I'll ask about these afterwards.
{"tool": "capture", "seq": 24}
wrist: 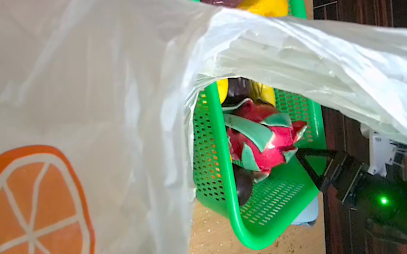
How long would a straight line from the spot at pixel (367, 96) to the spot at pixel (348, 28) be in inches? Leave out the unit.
1.1

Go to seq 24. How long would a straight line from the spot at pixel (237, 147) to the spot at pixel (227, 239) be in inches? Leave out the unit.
6.4

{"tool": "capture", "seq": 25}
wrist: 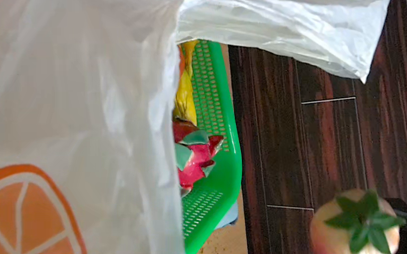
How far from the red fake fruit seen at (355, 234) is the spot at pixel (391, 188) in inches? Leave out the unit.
21.5

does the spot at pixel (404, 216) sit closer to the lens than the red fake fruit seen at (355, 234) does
no

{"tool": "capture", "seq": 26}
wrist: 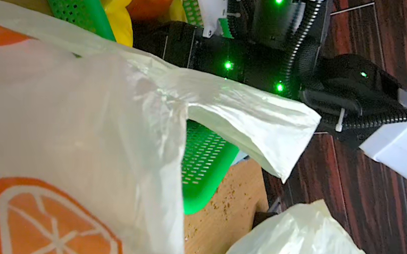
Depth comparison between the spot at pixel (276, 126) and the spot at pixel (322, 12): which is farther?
spot at pixel (322, 12)

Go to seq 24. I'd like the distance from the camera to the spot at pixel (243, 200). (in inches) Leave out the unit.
19.1

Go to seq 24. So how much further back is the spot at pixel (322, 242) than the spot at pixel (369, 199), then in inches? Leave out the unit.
11.1

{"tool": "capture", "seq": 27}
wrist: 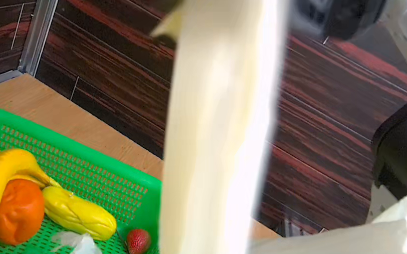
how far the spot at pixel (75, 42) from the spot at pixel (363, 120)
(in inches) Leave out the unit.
25.5

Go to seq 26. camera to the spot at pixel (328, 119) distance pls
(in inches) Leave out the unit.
12.8

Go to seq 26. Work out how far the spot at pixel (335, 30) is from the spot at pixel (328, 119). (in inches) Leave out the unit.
16.7

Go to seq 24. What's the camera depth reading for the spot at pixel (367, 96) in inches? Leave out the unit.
6.1

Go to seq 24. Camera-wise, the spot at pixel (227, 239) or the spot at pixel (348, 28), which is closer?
spot at pixel (348, 28)

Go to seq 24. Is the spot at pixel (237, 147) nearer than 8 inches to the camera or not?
no

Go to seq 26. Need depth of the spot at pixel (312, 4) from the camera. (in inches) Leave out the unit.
12.2

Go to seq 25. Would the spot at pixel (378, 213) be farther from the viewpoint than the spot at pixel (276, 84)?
no

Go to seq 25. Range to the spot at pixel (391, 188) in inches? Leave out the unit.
28.9

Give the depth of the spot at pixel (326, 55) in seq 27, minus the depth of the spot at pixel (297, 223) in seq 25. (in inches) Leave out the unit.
-5.9

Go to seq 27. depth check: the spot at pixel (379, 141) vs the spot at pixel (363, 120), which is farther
spot at pixel (363, 120)

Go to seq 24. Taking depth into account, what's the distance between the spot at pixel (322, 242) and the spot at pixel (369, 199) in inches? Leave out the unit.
12.4

